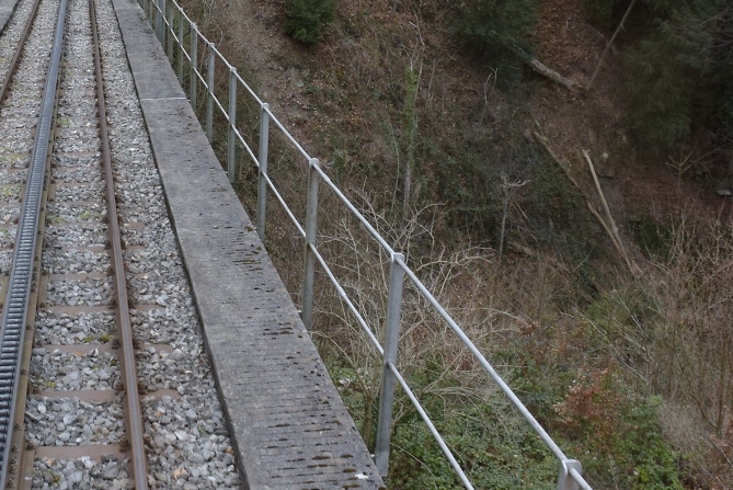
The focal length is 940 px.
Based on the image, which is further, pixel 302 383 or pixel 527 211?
pixel 527 211

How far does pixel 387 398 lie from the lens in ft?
17.7

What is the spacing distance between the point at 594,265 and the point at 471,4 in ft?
27.3

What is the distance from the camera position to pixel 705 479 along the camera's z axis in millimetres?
7623

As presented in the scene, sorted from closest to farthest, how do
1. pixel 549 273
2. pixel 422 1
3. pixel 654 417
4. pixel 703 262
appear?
pixel 654 417 < pixel 703 262 < pixel 549 273 < pixel 422 1

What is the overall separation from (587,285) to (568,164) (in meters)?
5.32

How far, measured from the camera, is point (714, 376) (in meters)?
9.24

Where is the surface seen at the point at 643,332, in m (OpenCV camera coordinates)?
(2.91, 0.88, 11.10)

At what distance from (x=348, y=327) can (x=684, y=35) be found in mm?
20137

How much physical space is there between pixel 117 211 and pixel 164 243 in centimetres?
94

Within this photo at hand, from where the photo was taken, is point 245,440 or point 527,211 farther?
point 527,211

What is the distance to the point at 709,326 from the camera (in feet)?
31.8

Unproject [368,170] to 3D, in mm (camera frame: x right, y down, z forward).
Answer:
(8, -1889, 23874)

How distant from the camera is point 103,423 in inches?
220

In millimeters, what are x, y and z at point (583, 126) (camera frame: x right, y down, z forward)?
(6076, -3484, 28298)

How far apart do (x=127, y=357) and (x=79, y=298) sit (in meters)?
1.28

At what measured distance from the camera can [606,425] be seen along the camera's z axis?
758 centimetres

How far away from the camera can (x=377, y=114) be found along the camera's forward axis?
1018 inches

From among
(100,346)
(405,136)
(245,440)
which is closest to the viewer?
(245,440)

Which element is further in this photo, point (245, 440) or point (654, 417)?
point (654, 417)

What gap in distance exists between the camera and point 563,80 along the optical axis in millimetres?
28850

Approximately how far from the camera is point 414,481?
615 centimetres

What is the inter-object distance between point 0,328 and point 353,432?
2.60 metres
